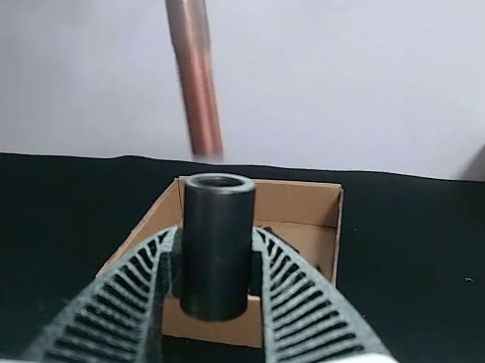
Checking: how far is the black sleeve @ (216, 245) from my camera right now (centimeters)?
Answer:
11.5 cm
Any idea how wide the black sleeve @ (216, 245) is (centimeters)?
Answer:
2.1 cm
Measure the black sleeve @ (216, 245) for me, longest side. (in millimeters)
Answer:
40 mm
